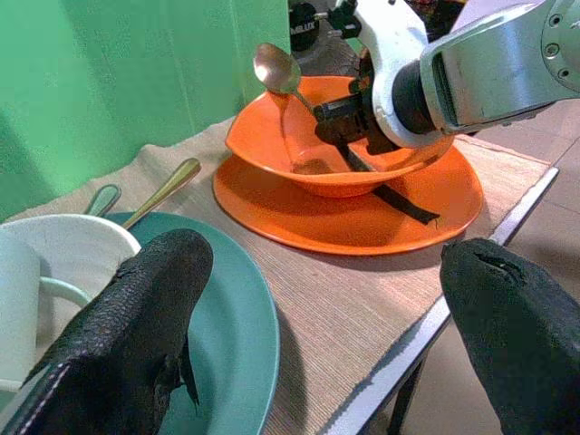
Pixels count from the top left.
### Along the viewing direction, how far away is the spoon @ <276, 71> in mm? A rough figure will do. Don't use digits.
three hundred forty millimetres

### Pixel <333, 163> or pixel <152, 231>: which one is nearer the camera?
pixel <152, 231>

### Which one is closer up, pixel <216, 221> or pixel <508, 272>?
pixel <508, 272>

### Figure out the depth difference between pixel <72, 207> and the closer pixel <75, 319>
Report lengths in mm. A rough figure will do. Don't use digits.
two hundred fifty-seven millimetres

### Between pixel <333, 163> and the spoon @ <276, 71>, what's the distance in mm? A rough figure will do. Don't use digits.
one hundred one millimetres

